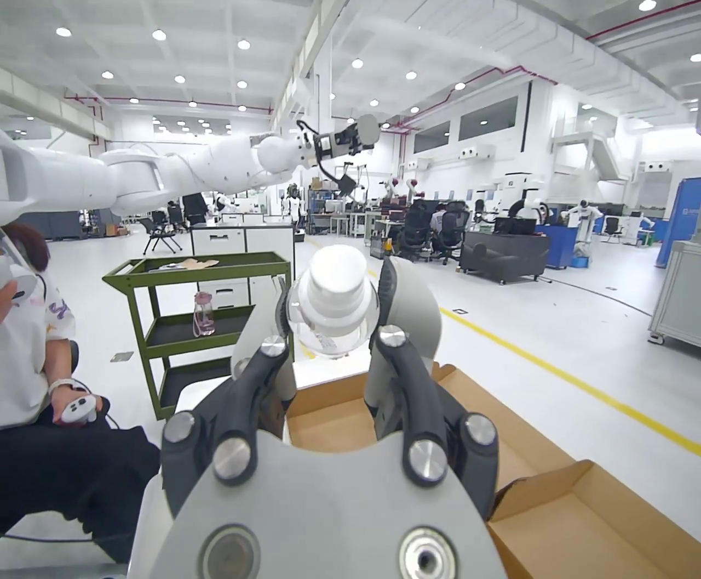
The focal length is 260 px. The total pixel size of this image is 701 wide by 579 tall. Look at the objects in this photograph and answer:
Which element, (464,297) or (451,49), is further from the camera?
(451,49)

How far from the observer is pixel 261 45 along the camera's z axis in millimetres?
4068

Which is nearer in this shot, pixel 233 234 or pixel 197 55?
pixel 233 234

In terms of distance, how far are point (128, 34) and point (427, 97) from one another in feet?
17.996

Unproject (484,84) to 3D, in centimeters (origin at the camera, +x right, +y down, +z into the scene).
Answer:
(285.2, -381.8, 498.1)

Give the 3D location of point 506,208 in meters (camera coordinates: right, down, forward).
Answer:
(2.293, -0.944, 3.559)

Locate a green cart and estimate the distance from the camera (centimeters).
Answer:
[220, 272], 106.7 centimeters

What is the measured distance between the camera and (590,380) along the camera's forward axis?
1.435 m

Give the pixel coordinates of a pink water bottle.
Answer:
[205, 314]

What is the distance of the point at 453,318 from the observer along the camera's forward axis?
7.384 feet

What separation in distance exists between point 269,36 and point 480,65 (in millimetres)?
3520

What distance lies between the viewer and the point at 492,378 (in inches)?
58.76

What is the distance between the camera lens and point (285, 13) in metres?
3.378

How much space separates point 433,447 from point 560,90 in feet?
22.147

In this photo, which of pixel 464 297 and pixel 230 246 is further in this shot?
pixel 464 297

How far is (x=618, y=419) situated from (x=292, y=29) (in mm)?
5466

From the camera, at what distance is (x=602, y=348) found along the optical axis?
5.753 ft

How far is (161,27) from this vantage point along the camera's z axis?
3.476 meters

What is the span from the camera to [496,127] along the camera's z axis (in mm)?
5186
